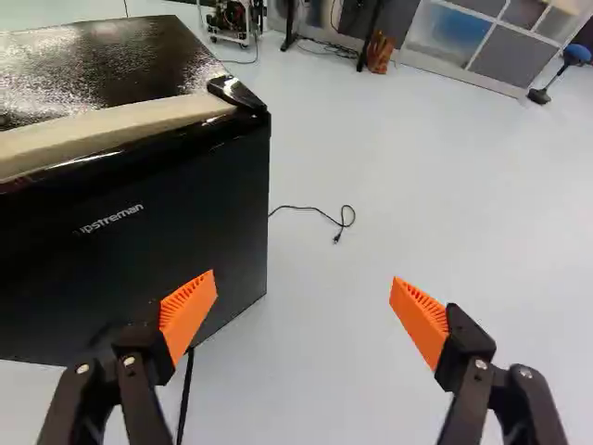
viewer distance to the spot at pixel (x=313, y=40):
2.82 meters
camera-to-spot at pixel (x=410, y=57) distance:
2.79 meters
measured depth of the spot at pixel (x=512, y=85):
2.77 meters
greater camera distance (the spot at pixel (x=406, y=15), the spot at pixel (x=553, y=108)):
the spot at pixel (x=553, y=108)
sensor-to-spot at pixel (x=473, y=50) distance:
2.59 meters
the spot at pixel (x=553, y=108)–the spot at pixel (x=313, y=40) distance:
3.41 meters
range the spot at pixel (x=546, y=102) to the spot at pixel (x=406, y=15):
2.27 meters
